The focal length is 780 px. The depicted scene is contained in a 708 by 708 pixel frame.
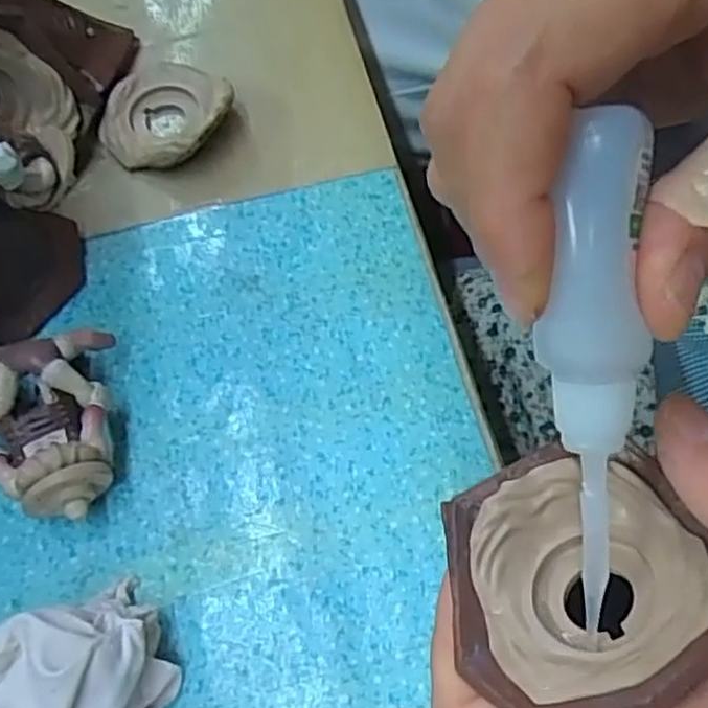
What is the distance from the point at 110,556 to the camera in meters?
0.253

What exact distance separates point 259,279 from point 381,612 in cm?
12.7

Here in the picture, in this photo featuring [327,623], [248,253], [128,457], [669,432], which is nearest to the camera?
[669,432]

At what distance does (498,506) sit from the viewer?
0.585 feet

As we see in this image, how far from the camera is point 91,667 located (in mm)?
206

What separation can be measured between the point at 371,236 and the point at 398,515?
107 millimetres

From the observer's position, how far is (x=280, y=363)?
10.86 inches

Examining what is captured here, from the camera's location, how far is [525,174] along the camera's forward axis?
128 mm

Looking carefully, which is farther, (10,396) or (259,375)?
(259,375)

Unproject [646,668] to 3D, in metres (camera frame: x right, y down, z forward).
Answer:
(0.058, 0.062, 0.148)

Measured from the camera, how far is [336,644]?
0.234 metres

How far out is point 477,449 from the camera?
257 mm

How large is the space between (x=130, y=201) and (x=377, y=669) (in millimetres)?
198

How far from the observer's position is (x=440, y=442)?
0.258 m

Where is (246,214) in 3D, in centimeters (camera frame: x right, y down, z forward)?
(-4.1, -5.3, 30.4)

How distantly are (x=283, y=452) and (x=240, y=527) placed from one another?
2.8cm

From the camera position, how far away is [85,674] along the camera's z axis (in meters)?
0.204

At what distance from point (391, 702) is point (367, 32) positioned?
0.462 m

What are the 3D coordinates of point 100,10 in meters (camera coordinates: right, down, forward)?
(-0.112, -0.152, 0.361)

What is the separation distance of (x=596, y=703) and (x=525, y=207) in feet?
0.322

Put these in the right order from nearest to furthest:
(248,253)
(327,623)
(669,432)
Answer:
1. (669,432)
2. (327,623)
3. (248,253)

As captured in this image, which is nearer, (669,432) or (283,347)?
(669,432)

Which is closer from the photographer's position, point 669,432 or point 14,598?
point 669,432
